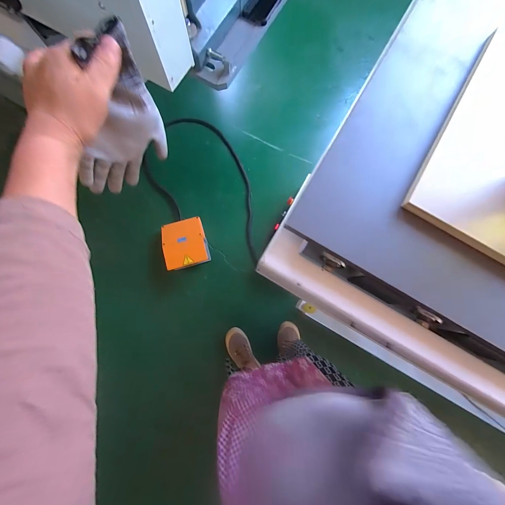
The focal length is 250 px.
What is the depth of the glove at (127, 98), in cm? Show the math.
Opposite edges: (107, 17), (119, 192)
Physical size ≈ 22.2 cm
Size in pixels = √((119 − 107)² + (192 − 17)²) = 175 px
Depth = focal length × physical size / size in pixels = 250 × 22.2 / 175 = 31.7 cm
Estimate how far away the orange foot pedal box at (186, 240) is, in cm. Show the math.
Opposite edges: (179, 220), (190, 266)
Physical size ≈ 21.3 cm
Size in pixels = √((190 − 179)² + (266 − 220)²) = 47 px
Depth = focal length × physical size / size in pixels = 250 × 21.3 / 47 = 113.3 cm
